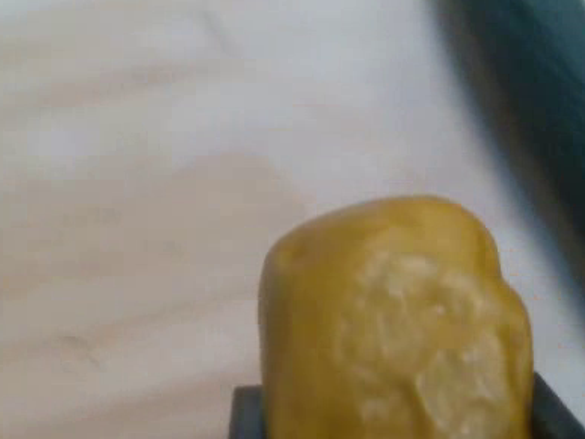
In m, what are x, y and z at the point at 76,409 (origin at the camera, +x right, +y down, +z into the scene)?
(-0.071, 0.062, 0.291)

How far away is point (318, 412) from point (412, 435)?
15mm

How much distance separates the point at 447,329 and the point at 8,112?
0.757ft

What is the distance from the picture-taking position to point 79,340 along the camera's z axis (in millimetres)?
300

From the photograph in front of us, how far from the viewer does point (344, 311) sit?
0.509 feet

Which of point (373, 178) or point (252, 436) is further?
point (373, 178)

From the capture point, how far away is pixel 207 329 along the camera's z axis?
0.303 m

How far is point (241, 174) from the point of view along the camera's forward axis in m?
0.327

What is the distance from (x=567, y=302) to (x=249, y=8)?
0.524 feet

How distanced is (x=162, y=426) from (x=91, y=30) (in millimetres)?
156

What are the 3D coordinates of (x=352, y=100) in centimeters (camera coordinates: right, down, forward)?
(2.2, -4.4, 34.0)

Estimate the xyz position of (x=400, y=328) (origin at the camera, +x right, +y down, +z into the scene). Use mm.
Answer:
(18, 18, 154)

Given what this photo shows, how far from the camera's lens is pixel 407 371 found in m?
0.150

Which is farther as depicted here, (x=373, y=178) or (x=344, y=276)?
(x=373, y=178)

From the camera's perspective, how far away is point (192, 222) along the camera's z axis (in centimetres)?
31.9

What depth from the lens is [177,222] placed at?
0.318m

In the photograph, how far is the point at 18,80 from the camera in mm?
342

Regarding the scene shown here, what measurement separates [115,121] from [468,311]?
8.17 inches

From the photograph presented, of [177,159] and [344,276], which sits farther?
[177,159]

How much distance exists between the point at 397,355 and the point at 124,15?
0.241m

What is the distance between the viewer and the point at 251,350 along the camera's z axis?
30.0 centimetres
